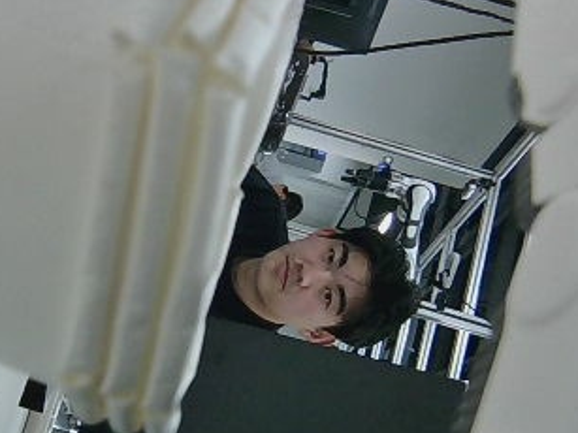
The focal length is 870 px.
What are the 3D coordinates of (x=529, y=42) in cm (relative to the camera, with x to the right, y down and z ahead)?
(2.8, -2.0, 11.0)

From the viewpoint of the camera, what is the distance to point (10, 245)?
4.18 inches

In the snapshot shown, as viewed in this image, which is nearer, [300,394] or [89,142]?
[89,142]

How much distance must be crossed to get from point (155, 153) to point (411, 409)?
0.69 meters

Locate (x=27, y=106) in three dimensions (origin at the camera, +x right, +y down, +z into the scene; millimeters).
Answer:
(-31, -13, 101)

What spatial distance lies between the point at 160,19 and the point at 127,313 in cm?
3.6

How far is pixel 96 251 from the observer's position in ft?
0.34

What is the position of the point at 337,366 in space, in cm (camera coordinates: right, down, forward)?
(4.3, 13.1, 77.1)

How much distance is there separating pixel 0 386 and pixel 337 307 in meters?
0.96

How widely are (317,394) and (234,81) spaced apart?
26.95 inches

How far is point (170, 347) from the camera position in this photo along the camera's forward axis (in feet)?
0.37

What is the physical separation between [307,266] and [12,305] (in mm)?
1341

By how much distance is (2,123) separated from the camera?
102 mm

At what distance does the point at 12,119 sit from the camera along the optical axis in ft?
0.33

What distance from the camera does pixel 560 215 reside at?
0.09 meters

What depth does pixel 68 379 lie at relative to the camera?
0.376ft

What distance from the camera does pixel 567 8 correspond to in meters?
0.11

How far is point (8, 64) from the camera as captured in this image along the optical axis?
10.2cm

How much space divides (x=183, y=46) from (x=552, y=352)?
0.166 ft

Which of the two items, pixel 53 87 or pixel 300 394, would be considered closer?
pixel 53 87
